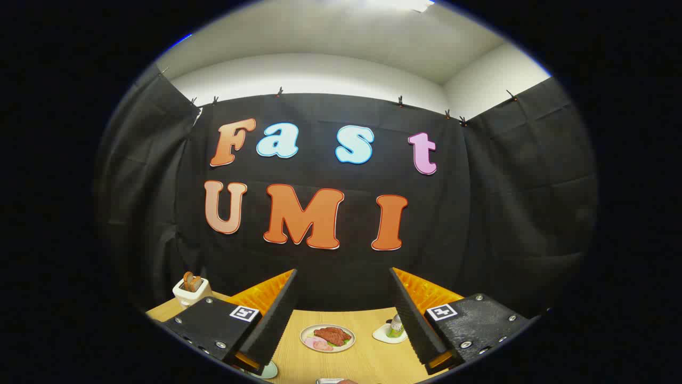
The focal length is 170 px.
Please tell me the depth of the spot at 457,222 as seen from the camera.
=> Close to 32.0 in.
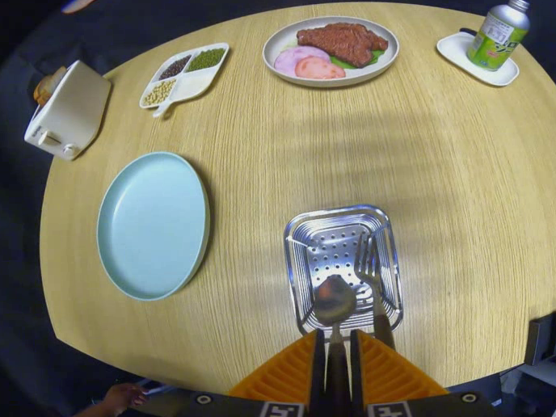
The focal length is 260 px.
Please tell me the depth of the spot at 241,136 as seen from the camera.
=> Close to 13.4 in.
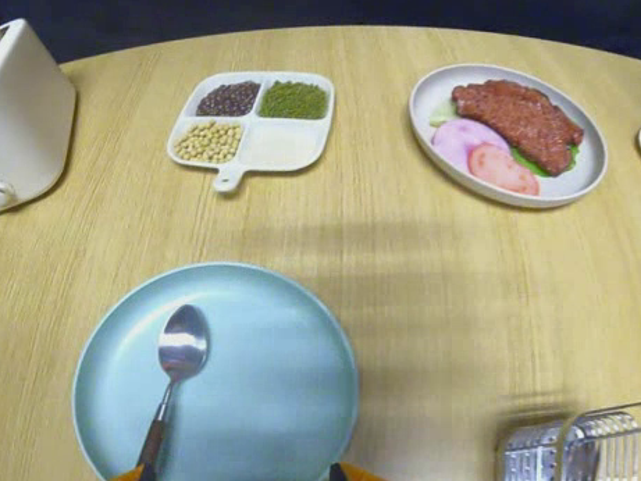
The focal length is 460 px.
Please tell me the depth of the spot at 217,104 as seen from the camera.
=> Close to 19.2 in.
